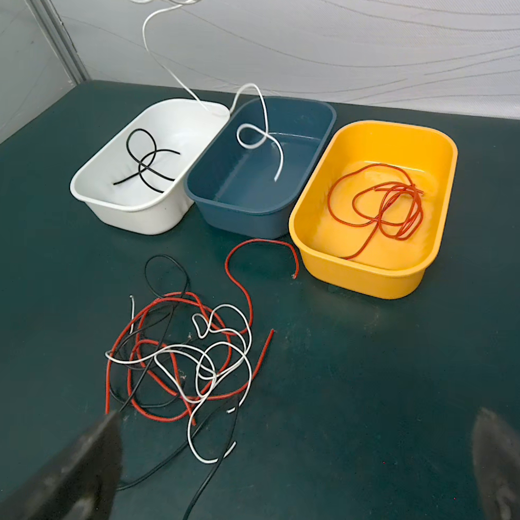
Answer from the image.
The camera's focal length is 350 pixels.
Question: Is the blue tub seen at x=260, y=211 beyond where the jaws end up after a 80 cm advance along their pointing direction?
Answer: no

Question: How far is the yellow tub seen at x=393, y=284 in front of your fingers, counting only the direction they point in centimeters? Just the number.
Answer: 23.3

Question: I need to line up with the yellow tub seen at x=393, y=284. How far sideways in centimeters? Just the number. Count right as positive.
Answer: +10.1

Question: Which way is the blue tub seen at x=260, y=211, left or right of the gripper jaws?
Answer: left

